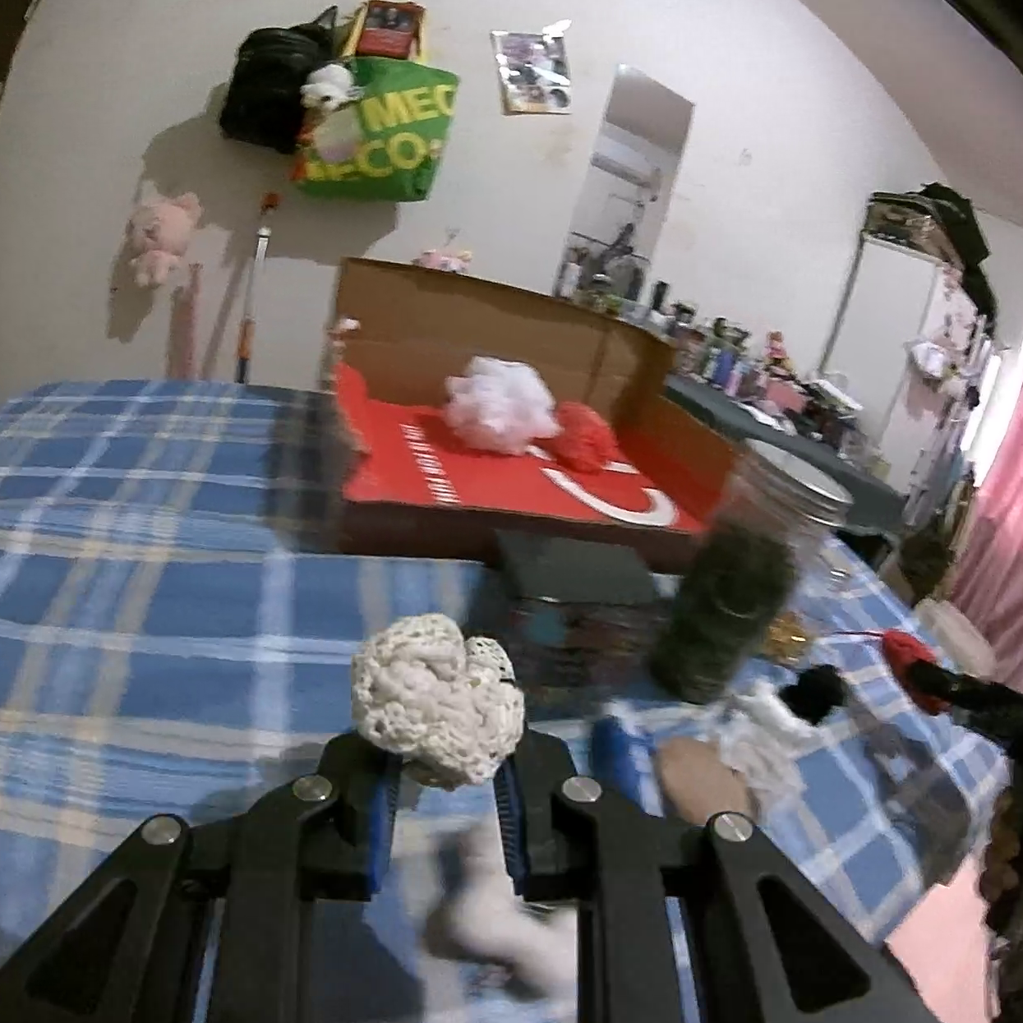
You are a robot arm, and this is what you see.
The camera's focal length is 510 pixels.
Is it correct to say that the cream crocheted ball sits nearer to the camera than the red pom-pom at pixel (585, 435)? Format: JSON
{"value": "yes"}

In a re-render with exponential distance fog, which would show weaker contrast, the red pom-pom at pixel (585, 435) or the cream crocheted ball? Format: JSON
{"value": "the red pom-pom"}

